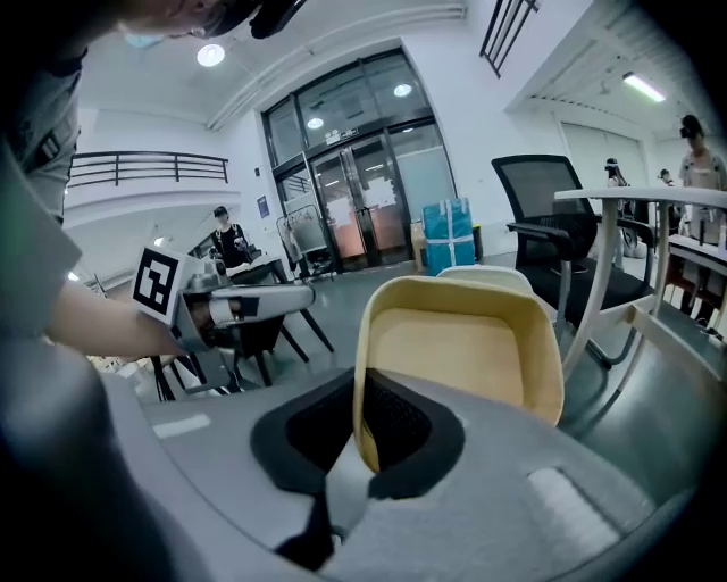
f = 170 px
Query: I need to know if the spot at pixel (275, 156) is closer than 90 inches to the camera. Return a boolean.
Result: false
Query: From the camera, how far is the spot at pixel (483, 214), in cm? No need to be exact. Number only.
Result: 222
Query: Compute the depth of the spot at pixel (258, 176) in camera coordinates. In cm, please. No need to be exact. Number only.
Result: 305
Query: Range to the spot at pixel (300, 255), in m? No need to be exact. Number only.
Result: 3.43
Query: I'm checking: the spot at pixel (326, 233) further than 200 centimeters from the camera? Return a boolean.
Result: true
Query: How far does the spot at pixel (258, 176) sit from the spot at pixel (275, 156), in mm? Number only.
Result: 631
